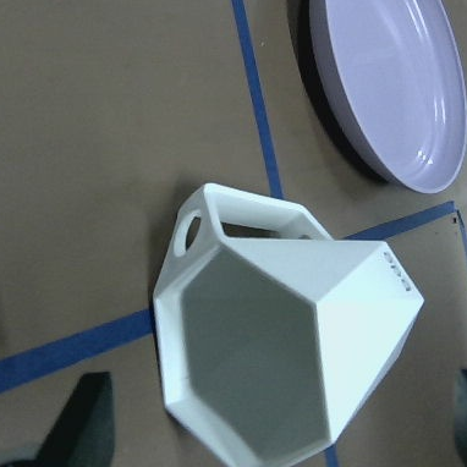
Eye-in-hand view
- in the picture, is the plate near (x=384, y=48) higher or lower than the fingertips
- In the picture, the plate near (x=384, y=48) appears higher than the fingertips.
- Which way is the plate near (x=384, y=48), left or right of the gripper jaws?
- For the plate near (x=384, y=48), it's right.
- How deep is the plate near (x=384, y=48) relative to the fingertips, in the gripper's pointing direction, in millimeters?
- The plate near (x=384, y=48): 274mm.
